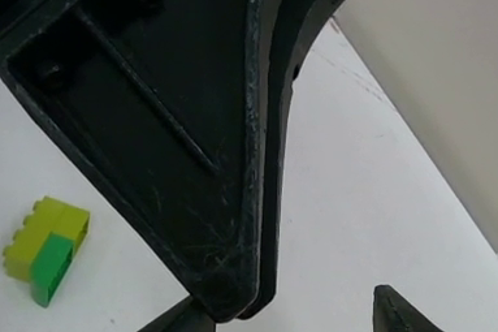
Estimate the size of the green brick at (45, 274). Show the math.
Real size: about 5.2 cm
Endpoints: (33, 298), (65, 237)
Size in the image = sqrt((65 - 33)^2 + (298 - 237)^2) = 69 px
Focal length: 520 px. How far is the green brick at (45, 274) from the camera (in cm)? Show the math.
Depth = focal length * real size / size in the image = 520 * 5.2 / 69 = 39.2 cm
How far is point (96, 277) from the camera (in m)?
0.432
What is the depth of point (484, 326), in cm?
58.7
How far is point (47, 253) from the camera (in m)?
0.393
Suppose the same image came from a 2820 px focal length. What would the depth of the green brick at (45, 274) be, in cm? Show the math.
Depth = focal length * real size / size in the image = 2820 * 5.2 / 69 = 212.5 cm
